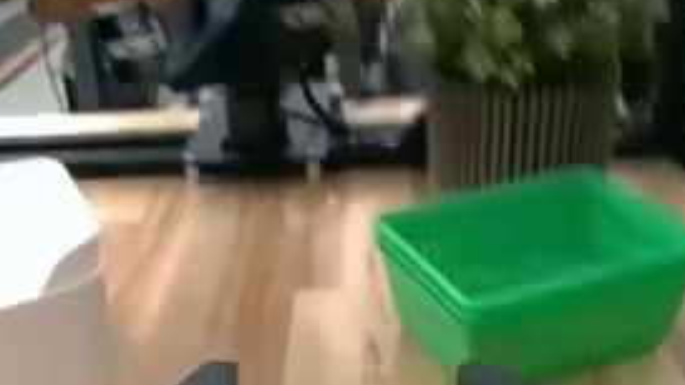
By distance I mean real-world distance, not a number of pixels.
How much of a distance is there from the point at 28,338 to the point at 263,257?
22.7 cm

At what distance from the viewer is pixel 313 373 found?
0.47 metres

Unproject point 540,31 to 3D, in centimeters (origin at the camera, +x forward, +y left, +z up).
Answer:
(53.8, -12.4, 10.1)

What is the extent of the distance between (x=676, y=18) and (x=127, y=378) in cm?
51.2

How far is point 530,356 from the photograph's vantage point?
43.1cm

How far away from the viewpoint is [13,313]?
389 mm

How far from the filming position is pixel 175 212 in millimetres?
681

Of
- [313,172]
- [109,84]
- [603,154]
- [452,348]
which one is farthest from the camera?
[109,84]

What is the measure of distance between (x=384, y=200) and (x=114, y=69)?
135.9 centimetres

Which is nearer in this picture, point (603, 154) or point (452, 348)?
point (452, 348)

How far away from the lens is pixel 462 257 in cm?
51.4

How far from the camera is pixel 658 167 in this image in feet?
2.35

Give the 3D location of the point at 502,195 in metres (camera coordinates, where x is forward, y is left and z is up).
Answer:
(0.519, -0.099, -0.003)

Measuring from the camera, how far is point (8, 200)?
472 millimetres

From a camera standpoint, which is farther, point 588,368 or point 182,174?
point 182,174

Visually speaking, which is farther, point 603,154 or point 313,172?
point 313,172

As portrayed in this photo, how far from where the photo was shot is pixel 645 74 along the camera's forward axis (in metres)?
0.71

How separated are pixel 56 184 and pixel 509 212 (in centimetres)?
27.7

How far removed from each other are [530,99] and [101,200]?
1.226 feet

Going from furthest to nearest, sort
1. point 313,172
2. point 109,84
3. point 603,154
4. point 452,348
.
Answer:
point 109,84
point 313,172
point 603,154
point 452,348

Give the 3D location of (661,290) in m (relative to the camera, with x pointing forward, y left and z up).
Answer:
(0.447, -0.170, -0.053)

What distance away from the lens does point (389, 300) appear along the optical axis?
0.54m

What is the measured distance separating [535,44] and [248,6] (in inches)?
7.26
